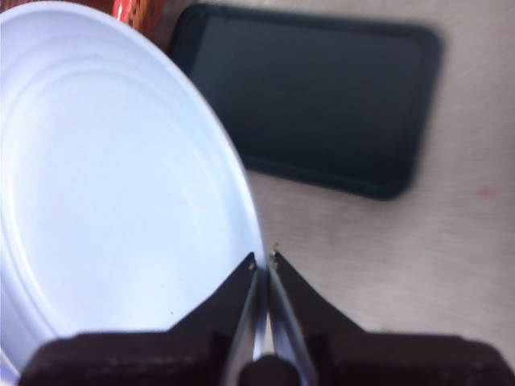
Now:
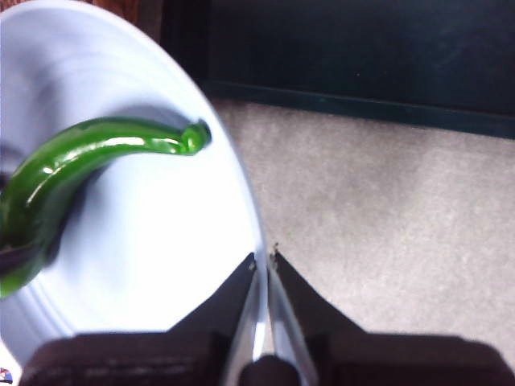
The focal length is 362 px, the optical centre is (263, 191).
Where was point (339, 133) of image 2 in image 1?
[261, 183]
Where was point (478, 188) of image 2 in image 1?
[338, 222]
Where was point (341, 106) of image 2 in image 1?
[264, 166]
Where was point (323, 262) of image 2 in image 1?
hidden
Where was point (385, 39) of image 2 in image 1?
[292, 133]
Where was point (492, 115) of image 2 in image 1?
[345, 180]
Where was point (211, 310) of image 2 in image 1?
on the gripper
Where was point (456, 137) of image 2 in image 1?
[327, 191]
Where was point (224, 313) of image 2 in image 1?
on the gripper
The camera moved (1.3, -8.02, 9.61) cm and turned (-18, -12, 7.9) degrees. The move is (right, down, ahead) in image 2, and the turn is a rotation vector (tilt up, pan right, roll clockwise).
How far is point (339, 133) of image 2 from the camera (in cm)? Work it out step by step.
Same point in image 1: (261, 183)
Lens distortion: small
Without the rotation = (261, 183) rotated by (18, 12, -7.9) degrees = (331, 58)
Disparity in y = 58 - 133 = -75 px
Pixels from centre = 58 - 191 = -133 px
Depth = (focal length · move down - pixels from centre · move ahead) / disparity = (362 · (-8.02) - (-133) · 9.61) / (-75) = (-2903.24 - (-1278.13)) / (-75) = -1625.11 / (-75) = 21.7 cm
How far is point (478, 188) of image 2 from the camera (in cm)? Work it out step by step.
Same point in image 1: (338, 222)
Lens distortion: small
Without the rotation = (338, 222) rotated by (18, 12, -7.9) degrees = (421, 87)
Disparity in y = 87 - 188 = -101 px
Pixels from centre = 87 - 191 = -104 px
Depth = (focal length · move down - pixels from centre · move ahead) / disparity = (362 · (-8.02) - (-104) · 9.61) / (-101) = (-2903.24 - (-999.44)) / (-101) = -1903.8 / (-101) = 18.8 cm
